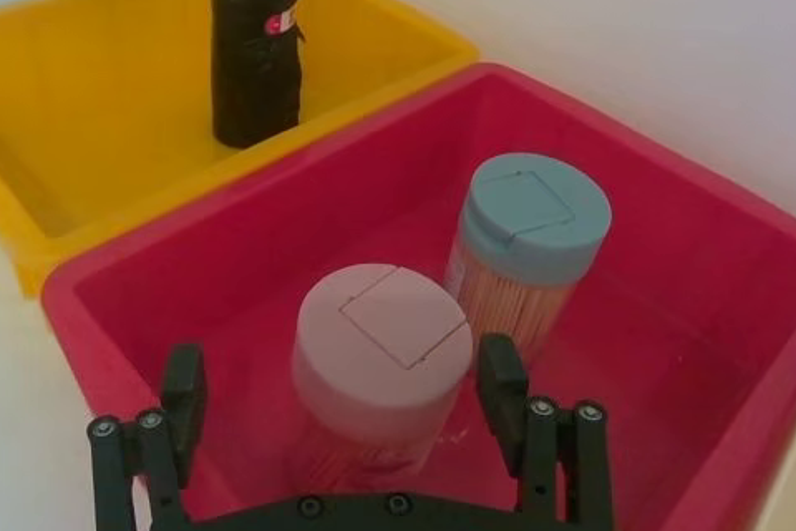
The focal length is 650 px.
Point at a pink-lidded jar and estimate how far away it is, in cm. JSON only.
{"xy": [382, 352], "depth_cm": 17.1}
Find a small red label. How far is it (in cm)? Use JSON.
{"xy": [279, 24], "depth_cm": 30.2}
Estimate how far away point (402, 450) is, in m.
0.174
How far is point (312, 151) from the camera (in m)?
0.252
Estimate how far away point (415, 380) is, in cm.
16.6
